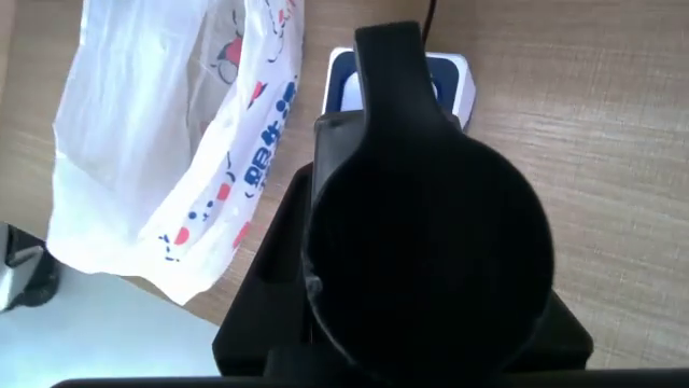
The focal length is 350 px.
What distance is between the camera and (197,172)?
241 mm

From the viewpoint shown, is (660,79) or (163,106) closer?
(660,79)

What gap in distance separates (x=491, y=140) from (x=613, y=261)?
0.355 ft

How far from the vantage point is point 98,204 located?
0.32 m

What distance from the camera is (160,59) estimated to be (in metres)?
0.33

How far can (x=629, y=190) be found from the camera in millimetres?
222

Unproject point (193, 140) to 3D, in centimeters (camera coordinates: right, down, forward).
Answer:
(-15.1, -5.1, 35.3)

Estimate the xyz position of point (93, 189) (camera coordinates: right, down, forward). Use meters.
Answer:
(-0.233, -0.002, 0.324)

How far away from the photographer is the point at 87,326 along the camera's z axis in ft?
4.44

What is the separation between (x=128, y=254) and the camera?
0.869ft

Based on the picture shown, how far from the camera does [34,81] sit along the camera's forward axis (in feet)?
1.55

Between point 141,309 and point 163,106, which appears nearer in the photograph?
point 163,106

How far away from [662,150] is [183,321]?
4.374 ft

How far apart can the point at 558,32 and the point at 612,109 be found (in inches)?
2.52

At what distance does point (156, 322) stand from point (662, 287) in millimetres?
1405

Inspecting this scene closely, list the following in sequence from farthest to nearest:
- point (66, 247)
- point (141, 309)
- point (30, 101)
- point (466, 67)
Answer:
1. point (141, 309)
2. point (30, 101)
3. point (66, 247)
4. point (466, 67)

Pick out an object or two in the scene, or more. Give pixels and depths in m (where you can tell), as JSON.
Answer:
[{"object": "bag", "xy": [183, 140], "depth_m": 0.356}, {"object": "scanner", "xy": [458, 78], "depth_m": 0.217}, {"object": "held box", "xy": [431, 248]}]

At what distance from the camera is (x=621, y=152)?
225mm
